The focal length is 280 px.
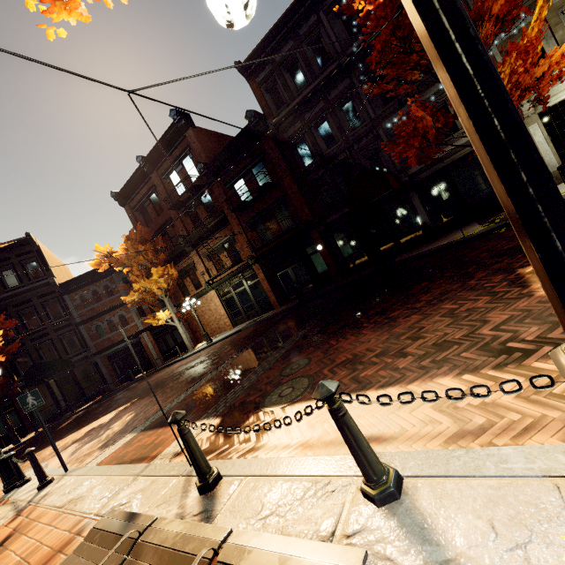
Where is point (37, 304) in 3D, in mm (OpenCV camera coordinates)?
(-19634, 1733, 22641)

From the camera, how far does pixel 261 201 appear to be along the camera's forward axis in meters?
18.6

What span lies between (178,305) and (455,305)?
23.4 m

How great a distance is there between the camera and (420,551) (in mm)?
1510

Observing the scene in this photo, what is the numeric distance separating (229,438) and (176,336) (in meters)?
22.5

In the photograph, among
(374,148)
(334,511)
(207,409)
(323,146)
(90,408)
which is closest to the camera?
(334,511)

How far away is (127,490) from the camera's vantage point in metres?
3.94

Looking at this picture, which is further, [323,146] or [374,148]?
[323,146]

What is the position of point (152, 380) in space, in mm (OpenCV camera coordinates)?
(-8023, 6011, 17406)

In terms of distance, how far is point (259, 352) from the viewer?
927cm

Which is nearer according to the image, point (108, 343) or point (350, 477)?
point (350, 477)

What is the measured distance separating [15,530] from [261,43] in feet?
68.8

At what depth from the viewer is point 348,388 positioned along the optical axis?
3.97m

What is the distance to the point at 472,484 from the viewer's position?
5.63ft

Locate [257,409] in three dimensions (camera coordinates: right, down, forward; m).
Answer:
(-0.43, 2.18, 4.86)

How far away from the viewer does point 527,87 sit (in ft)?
27.1

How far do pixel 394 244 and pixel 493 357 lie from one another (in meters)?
15.1

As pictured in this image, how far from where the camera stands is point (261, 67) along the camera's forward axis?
16703 millimetres

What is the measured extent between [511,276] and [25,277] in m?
30.4

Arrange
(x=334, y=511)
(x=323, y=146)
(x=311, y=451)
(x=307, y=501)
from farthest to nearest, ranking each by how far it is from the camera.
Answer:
(x=323, y=146) > (x=311, y=451) > (x=307, y=501) > (x=334, y=511)

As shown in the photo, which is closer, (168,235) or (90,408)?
(90,408)

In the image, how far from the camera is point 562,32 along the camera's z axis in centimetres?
1052

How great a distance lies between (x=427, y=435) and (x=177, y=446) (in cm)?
433
